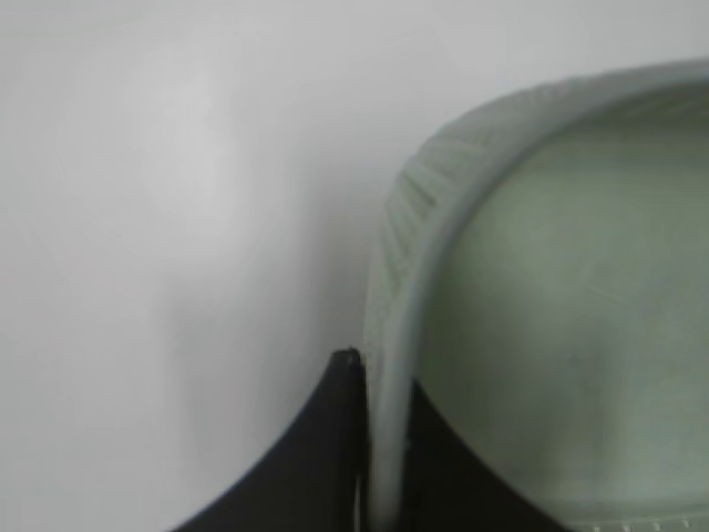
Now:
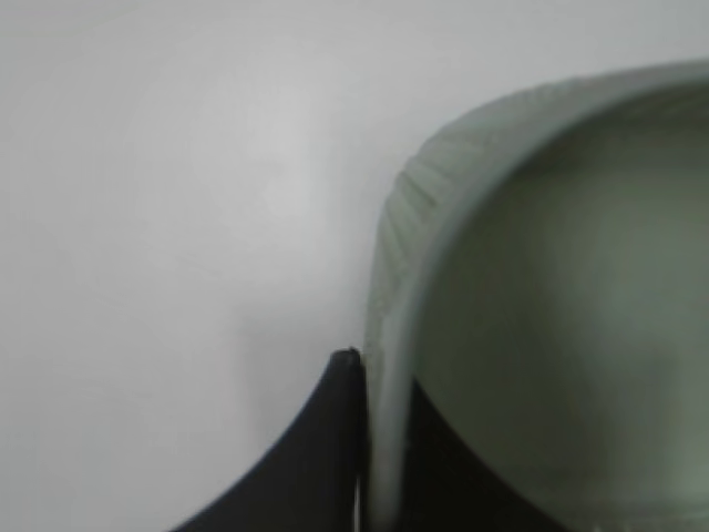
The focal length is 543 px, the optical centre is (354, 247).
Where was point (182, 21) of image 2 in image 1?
[168, 86]
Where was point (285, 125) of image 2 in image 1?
[273, 199]
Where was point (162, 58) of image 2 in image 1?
[145, 123]
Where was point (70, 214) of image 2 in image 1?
[35, 280]
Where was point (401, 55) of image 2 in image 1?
[391, 138]
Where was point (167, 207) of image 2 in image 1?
[145, 276]
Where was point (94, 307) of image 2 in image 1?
[60, 377]
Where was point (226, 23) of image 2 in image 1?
[216, 92]
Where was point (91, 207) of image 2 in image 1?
[59, 274]
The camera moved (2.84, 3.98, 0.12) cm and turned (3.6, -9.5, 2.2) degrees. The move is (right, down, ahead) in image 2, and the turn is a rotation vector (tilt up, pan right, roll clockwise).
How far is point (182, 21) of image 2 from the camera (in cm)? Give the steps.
In image 1: (168, 86)
Lens distortion: small
Without the rotation = (168, 86) rotated by (-3.6, 9.5, -2.2) degrees = (261, 134)
Shift in y = 134 - 21 = 113 px
Pixels from centre = 134 - 247 = -113 px
Depth = (focal length * move down - pixels from centre * move ahead) / shift = (543 * 3.98 - (-113) * 0.12) / 113 = (2161.14 - (-13.56)) / 113 = 2174.7 / 113 = 19.2 cm
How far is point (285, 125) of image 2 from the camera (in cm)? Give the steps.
In image 1: (273, 199)
Lens distortion: small
Without the rotation = (273, 199) rotated by (-3.6, 9.5, -2.2) degrees = (363, 235)
Shift in y = 235 - 125 = 110 px
Pixels from centre = 235 - 247 = -12 px
Depth = (focal length * move down - pixels from centre * move ahead) / shift = (543 * 3.98 - (-12) * 0.12) / 110 = (2161.14 - (-1.44)) / 110 = 2162.58 / 110 = 19.7 cm
